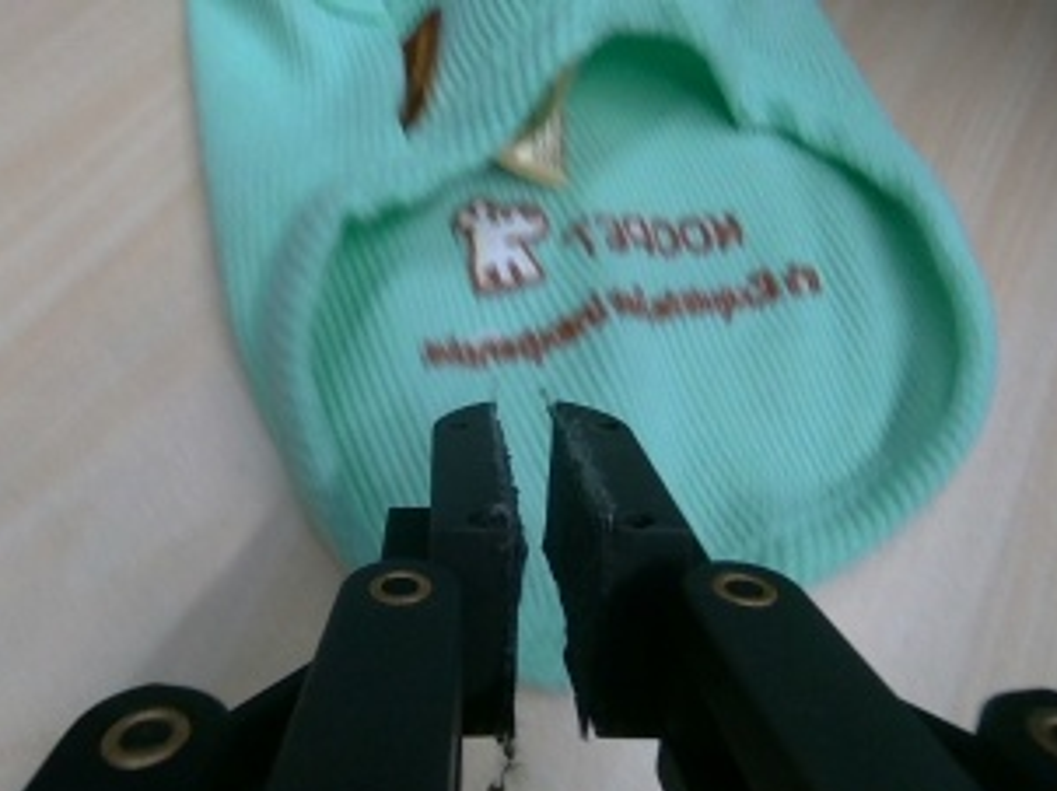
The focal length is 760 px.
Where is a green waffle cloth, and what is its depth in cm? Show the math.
Position in the image: (729, 292)
Opposite edges: (225, 292), (985, 292)
Apparent size = 985 - 225 = 760 px
Real size: about 16.7 cm
Depth = focal length * real size / apparent size = 760 * 16.7 / 760 = 16.7 cm
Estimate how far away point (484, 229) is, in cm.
16.3
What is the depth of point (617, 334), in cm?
15.7
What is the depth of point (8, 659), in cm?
12.5
